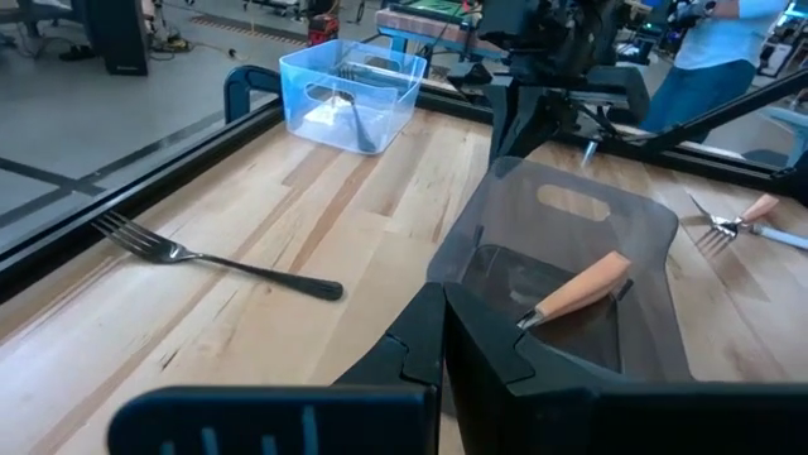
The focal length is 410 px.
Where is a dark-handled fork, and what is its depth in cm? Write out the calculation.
Position in the image: (130, 235)
Opposite edges: (92, 224), (335, 300)
Size in the image = sqrt((335 - 92)^2 + (300 - 224)^2) = 255 px
Real size: about 17.9 cm
Depth = focal length * real size / size in the image = 410 * 17.9 / 255 = 28.8 cm
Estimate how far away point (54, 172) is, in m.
1.834
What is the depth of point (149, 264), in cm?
27.8
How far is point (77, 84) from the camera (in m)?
2.672
